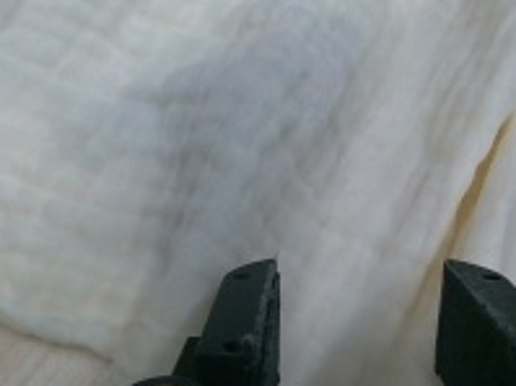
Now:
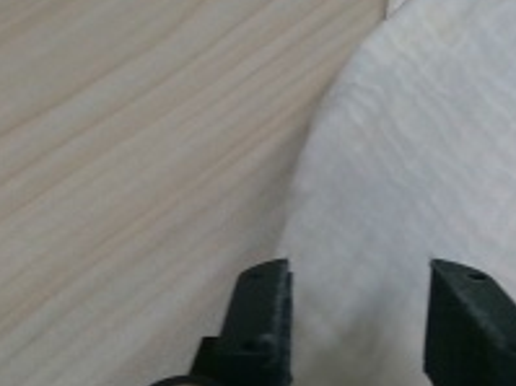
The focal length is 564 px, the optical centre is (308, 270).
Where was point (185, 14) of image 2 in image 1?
out of view
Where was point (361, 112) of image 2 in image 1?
out of view
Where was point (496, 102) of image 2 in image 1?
out of view
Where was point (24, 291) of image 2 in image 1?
out of view
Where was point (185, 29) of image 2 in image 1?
out of view
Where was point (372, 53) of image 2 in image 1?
out of view
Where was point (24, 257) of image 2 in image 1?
out of view
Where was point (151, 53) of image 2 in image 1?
out of view
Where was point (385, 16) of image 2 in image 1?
out of view
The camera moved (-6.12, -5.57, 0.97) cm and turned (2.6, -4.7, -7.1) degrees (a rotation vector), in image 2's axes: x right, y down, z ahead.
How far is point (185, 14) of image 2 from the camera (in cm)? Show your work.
Match in image 1: out of view, so can't triangulate
Estimated depth ~ 18.7 cm
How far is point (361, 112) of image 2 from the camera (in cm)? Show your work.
Match in image 1: out of view, so can't triangulate
Estimated depth ~ 17.0 cm
